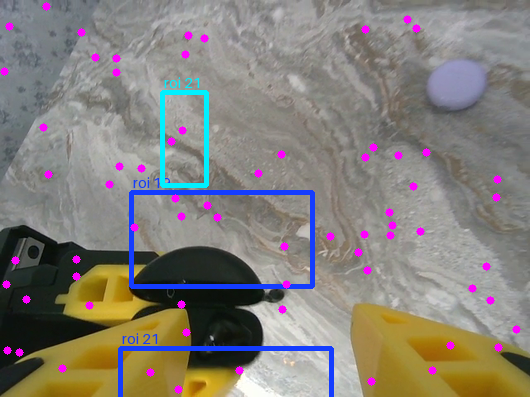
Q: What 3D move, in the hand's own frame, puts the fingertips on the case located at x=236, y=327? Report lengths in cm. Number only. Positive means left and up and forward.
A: [1.2, -1.9, 1.5]
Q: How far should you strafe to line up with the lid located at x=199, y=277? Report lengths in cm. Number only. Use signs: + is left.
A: 2.3
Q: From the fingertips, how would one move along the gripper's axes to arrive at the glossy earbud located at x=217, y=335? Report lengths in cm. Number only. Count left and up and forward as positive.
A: [1.8, -1.9, 1.2]
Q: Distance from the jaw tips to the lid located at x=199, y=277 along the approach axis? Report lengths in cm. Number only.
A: 1.7
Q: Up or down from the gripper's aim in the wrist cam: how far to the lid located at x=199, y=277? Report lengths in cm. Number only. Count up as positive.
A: 0.2
